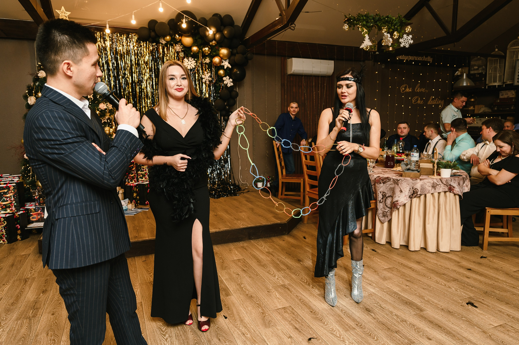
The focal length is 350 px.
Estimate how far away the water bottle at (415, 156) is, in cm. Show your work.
Edges: (414, 145), (414, 169)
Actual size ~ 29.3 cm
Apparent size = 169 - 145 = 24 px
Depth = focal length * actual size / apparent size = 350 * 29.3 / 24 = 427.3 cm
